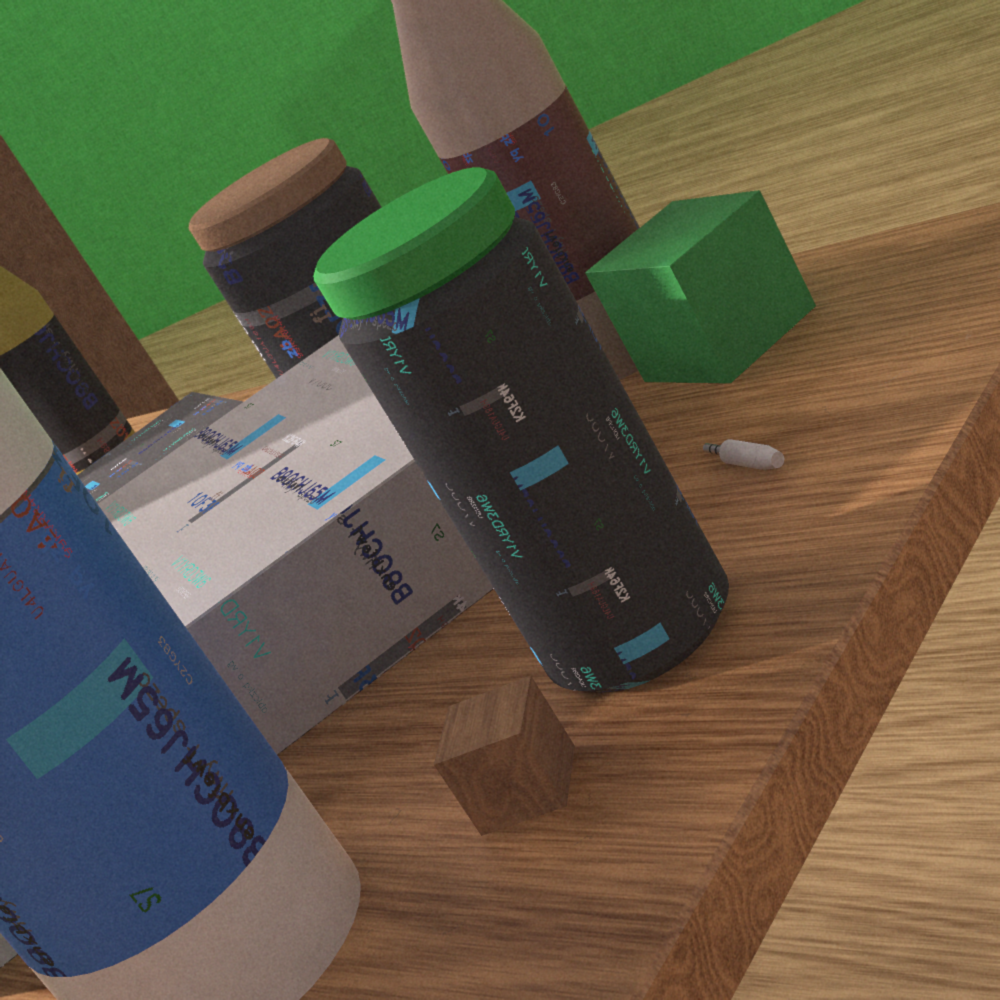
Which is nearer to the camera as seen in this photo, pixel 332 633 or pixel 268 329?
pixel 332 633

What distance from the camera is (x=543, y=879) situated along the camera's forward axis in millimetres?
447

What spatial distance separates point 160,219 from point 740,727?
4314 millimetres

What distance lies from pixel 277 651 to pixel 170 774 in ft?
0.477

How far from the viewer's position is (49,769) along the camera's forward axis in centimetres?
41.7

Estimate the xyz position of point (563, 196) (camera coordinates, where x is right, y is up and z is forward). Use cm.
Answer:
(2.6, 12.3, 68.4)

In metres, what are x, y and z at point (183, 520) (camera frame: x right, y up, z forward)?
(-0.123, -0.008, 0.658)

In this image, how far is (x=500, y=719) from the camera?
471 mm

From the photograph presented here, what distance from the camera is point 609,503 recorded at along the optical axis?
476mm

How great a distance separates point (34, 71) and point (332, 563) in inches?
164.53

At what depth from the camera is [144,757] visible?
16.86 inches

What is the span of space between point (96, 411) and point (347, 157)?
3.504 metres

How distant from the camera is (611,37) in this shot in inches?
160.17

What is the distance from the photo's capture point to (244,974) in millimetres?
448

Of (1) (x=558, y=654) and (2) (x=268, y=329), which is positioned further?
(2) (x=268, y=329)

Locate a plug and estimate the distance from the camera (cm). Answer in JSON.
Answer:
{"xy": [746, 454], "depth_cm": 58.0}

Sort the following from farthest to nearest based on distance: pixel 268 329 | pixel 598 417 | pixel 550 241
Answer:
pixel 268 329 > pixel 550 241 > pixel 598 417

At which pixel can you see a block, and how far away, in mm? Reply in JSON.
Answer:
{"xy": [702, 289], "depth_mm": 644}

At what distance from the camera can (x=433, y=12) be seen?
2.172ft
